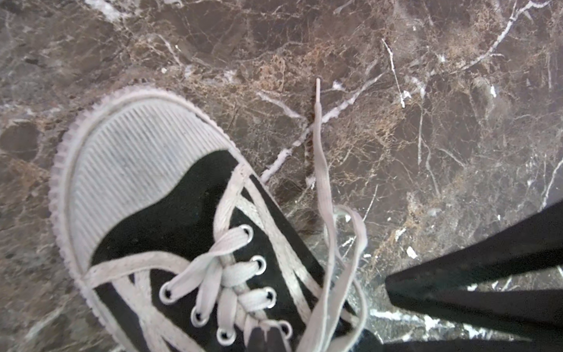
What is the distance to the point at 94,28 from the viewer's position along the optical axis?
13.9cm

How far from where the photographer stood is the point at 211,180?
0.391 feet

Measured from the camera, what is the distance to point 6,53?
121mm

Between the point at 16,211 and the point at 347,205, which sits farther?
the point at 347,205

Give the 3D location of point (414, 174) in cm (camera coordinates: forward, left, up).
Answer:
(22.8, -11.0, 0.0)

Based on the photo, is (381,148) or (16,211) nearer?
(16,211)

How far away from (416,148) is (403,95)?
0.043m

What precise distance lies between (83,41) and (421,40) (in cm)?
26.0

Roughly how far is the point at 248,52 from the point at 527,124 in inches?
12.61

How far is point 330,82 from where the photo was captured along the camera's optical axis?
0.202 m

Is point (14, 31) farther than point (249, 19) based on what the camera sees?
No

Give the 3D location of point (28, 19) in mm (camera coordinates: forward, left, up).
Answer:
(127, 127, 74)

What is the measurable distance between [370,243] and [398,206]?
4.0 centimetres

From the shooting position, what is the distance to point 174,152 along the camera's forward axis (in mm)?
112

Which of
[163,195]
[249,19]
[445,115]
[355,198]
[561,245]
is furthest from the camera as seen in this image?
[445,115]

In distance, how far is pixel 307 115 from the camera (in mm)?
190

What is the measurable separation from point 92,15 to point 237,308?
162 mm

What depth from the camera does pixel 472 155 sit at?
0.264 metres

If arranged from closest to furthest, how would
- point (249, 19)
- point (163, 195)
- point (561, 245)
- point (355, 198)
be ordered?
point (561, 245)
point (163, 195)
point (249, 19)
point (355, 198)

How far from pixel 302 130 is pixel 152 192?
0.111m

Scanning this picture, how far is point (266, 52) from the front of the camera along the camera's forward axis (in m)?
0.182

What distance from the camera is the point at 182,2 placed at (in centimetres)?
16.1

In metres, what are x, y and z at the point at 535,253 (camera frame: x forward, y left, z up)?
(0.077, -0.070, -0.020)
